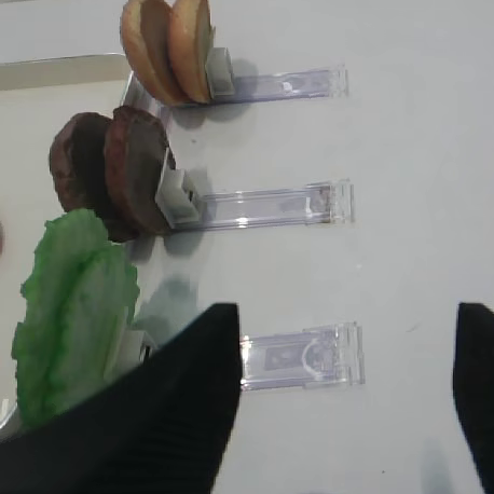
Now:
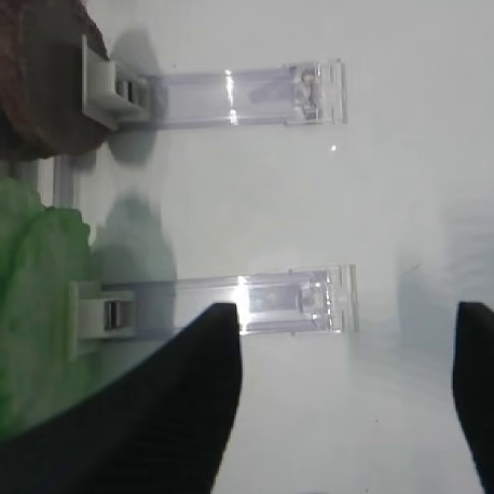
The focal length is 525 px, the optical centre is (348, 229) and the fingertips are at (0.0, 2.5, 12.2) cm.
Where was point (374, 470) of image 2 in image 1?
out of view
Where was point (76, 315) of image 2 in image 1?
[119, 341]
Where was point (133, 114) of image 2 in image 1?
[188, 216]
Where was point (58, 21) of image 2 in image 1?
[151, 138]
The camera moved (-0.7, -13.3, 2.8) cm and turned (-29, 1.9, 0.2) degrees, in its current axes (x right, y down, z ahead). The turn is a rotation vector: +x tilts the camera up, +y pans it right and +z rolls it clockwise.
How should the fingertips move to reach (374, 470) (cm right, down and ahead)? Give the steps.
In image 1: out of view, so can't triangulate
Estimated depth ≈ 29.3 cm
Right of the camera = (x - centre x) × depth / focal length = (374 - 348) × 29.3 / 525 = 1.5 cm
Down from the camera = (y - centre y) × depth / focal length = (470 - 229) × 29.3 / 525 = 13.5 cm
From the fingertips = (right, down, depth) - fingertips = (1.5, 13.5, 29.3) - (0.0, 2.5, 12.2) = (1.5, 11.0, 17.1) cm
Between the fingers? no
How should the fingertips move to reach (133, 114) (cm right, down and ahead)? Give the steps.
In image 1: (188, 216)
Lens distortion: small
Without the rotation = (188, 216) rotated by (29, -1.9, -0.2) degrees = (140, -81)
Parallax in y = -81 - 114 = -195 px
Pixels from centre = -81 - 229 = -310 px
Depth = (focal length × move down - pixels from centre × move ahead) / parallax = (525 × (-13.3) - (-310) × 2.8) / (-195) = (-6982.5 - (-868)) / (-195) = -6114.5 / (-195) = 31.4 cm
Right of the camera = (x - centre x) × depth / focal length = (133 - 348) × 31.4 / 525 = -12.9 cm
Down from the camera = (y - centre y) × depth / focal length = (114 - 229) × 31.4 / 525 = -6.9 cm
From the fingertips = (right, down, depth) - fingertips = (-12.9, -6.9, 31.4) - (0.0, 2.5, 12.2) = (-12.9, -9.4, 19.2) cm
Between the fingers? no
